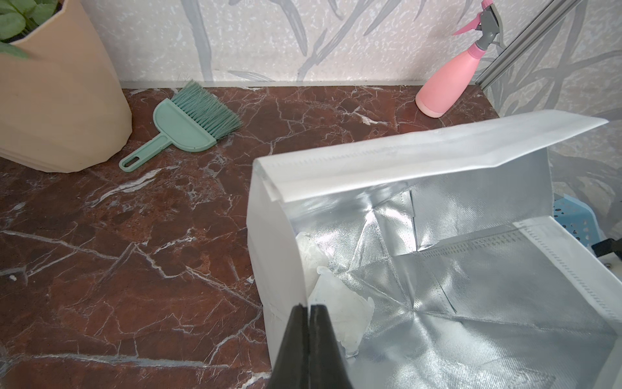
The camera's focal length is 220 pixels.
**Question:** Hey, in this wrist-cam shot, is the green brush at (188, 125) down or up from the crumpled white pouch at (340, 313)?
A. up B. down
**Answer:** A

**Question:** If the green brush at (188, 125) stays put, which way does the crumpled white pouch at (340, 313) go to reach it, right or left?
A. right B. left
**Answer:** B

